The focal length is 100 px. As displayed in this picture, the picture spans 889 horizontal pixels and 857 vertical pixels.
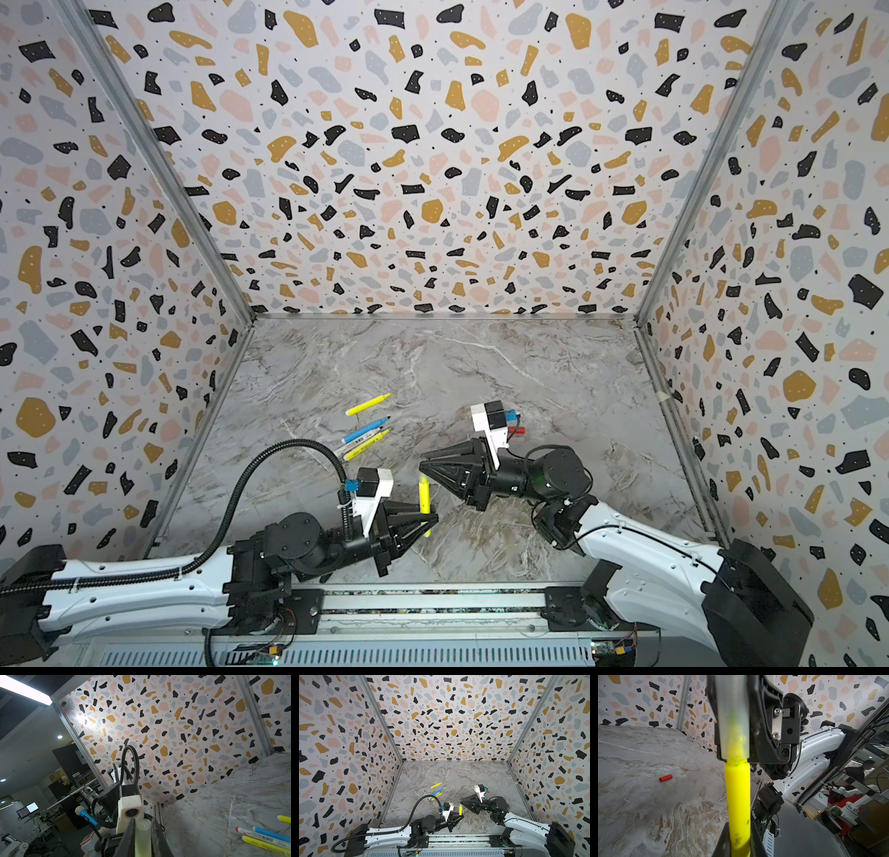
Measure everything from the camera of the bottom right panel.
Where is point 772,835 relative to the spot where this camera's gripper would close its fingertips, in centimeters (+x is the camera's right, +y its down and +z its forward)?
(12.3, 18.9, 31.5)

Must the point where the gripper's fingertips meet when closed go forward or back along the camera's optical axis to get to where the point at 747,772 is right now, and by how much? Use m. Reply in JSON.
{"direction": "back", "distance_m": 0.039}

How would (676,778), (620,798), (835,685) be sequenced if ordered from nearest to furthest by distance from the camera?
1. (620,798)
2. (676,778)
3. (835,685)

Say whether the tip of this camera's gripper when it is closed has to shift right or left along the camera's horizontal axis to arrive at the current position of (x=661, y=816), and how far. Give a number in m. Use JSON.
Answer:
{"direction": "left", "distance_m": 0.218}

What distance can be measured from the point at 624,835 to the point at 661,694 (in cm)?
70.6

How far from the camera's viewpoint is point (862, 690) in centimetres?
46.6

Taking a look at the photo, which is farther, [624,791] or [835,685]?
[835,685]

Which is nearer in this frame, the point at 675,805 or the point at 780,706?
the point at 780,706

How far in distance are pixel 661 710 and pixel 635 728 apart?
0.198 meters

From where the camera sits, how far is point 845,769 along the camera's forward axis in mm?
540

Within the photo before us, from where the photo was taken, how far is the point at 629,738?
0.450 m

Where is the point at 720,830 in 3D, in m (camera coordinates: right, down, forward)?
(-0.068, 0.177, 0.327)

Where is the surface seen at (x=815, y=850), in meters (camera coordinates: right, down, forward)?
(0.332, 0.335, 0.457)

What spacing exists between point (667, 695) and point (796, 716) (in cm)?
82.6

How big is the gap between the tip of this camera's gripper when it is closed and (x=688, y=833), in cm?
25.8

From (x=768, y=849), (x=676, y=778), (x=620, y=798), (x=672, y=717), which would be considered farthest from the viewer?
(x=672, y=717)

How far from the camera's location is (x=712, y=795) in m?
0.419

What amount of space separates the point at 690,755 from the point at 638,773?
9.83 inches

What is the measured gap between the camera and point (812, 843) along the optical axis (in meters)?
0.485

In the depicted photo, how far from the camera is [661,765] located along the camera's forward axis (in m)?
0.417

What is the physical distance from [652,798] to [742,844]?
359 mm

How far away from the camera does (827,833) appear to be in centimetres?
61.3

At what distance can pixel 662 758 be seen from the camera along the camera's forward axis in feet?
1.476

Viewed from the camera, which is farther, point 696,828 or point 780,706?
point 696,828

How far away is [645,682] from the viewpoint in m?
0.521

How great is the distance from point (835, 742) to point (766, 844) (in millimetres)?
372

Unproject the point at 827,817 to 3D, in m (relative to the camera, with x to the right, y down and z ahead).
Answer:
(0.572, 0.291, 0.685)
